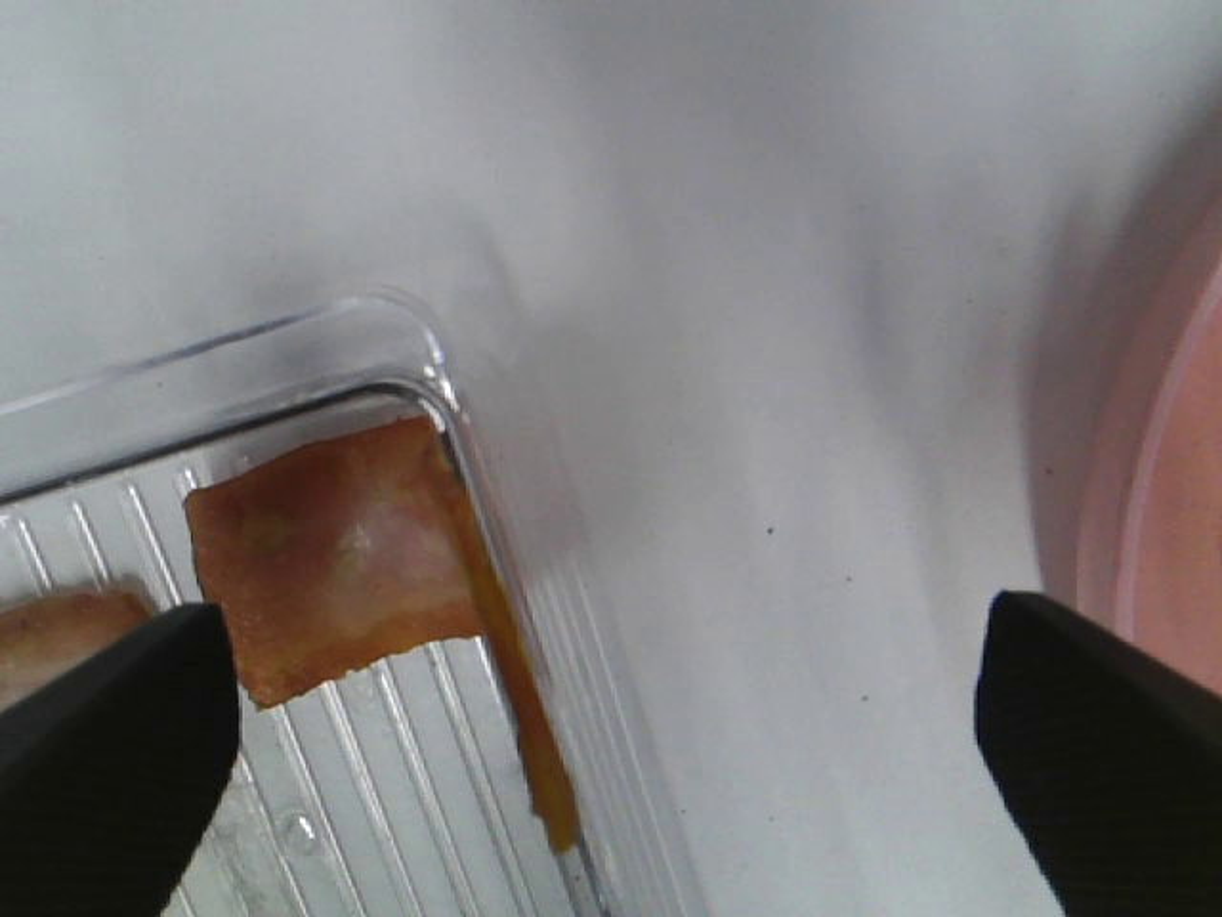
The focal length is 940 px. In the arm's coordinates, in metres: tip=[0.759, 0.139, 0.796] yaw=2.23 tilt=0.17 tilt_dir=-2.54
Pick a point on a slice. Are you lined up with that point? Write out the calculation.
Slice: at (48, 635)
Spot straight below the gripper: (597, 517)
Error right in the image ~ -0.102 m
Error up in the image ~ -0.022 m
Image right, in the arm's axes = (cos(yaw), sin(yaw)) = (cos(2.23), sin(2.23)) = (-0.612, 0.790)
Image up, in the arm's axes = (-sin(yaw), cos(yaw)) = (-0.790, -0.612)
Move = error right * image right + error up * image up = -0.102 * (-0.612, 0.790) + (-0.022) * (-0.790, -0.612) = (0.080, -0.067) m
Goal = tip + move = (0.759, 0.139) + (0.080, -0.067) = (0.839, 0.072) m
Distance to move = sqrt(0.080**2 + (-0.067)**2) = 0.104 m
Lined up (within 0.02 m)? 0.104 >= 0.02, so no
